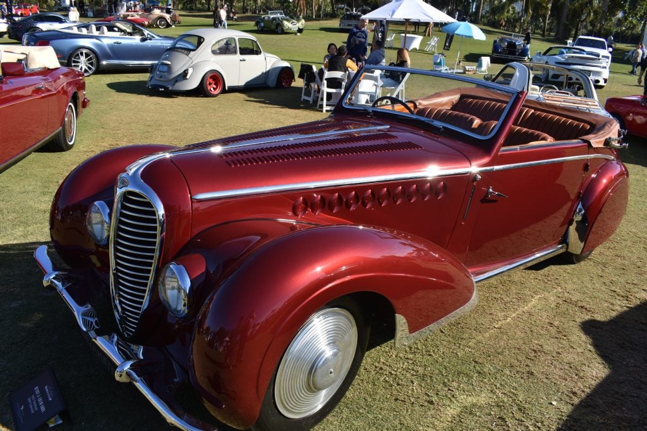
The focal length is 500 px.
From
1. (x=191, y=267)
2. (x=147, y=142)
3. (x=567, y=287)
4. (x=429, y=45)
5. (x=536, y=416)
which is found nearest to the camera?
(x=191, y=267)

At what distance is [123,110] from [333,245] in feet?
27.8

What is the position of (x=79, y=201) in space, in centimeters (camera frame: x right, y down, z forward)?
(-152, -9, 312)

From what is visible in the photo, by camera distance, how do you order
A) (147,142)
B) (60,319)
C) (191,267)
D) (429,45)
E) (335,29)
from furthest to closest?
1. (335,29)
2. (429,45)
3. (147,142)
4. (60,319)
5. (191,267)

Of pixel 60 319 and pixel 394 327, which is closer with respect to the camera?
pixel 394 327

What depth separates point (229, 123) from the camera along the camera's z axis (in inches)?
359

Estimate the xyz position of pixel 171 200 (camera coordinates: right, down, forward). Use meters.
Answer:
(-0.75, -0.07, 2.46)

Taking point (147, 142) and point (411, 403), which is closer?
point (411, 403)

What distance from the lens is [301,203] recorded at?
279 cm

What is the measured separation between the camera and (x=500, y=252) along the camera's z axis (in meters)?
3.73

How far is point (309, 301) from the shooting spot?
2.16 m

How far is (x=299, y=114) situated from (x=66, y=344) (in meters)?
7.82

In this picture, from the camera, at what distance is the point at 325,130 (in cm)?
350

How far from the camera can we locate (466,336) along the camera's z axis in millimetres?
3412

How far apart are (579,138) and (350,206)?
7.77ft

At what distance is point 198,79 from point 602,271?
29.7ft

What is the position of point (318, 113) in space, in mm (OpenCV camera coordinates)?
(-99, -2133, 10477)

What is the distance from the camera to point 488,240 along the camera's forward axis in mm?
3592

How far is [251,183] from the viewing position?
267 centimetres

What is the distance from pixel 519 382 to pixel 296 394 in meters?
1.46

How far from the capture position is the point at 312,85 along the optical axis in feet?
37.0

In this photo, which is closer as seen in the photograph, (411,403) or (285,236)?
(285,236)

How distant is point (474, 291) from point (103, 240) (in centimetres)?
219
